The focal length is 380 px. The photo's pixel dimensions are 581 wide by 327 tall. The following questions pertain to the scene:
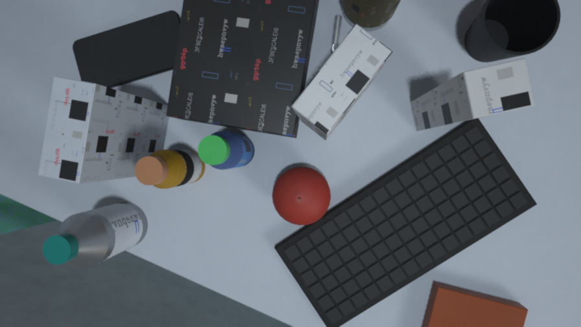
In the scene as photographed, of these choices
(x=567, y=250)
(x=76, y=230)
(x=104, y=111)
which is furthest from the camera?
(x=567, y=250)

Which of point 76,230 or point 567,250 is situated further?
point 567,250

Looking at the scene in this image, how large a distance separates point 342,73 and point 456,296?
0.32 m

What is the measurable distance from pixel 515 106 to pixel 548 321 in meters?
0.34

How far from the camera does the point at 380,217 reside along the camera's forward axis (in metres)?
0.48

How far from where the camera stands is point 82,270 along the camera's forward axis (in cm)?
98.4

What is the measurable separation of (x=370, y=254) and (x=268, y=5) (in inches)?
12.73

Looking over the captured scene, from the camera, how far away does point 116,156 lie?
0.40 m

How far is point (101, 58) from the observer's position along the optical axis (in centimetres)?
51.3

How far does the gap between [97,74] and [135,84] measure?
0.05m

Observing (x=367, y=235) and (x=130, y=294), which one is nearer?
(x=367, y=235)

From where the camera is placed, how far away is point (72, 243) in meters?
0.39

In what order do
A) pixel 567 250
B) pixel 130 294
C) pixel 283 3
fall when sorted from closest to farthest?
pixel 283 3
pixel 567 250
pixel 130 294

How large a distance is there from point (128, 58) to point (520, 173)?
0.53 meters

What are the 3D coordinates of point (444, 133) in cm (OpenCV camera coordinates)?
(19.5, -3.7, 48.6)

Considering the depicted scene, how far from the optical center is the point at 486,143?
46.6cm

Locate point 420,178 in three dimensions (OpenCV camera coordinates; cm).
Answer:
(16.1, 1.9, 47.6)

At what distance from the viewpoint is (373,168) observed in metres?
0.49

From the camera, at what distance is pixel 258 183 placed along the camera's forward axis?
1.667 ft

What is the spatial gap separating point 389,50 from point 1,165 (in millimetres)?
542

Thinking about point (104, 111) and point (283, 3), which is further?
point (283, 3)

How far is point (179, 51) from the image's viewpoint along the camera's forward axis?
455 mm

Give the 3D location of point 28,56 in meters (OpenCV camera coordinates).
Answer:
(-0.362, -0.148, 0.530)
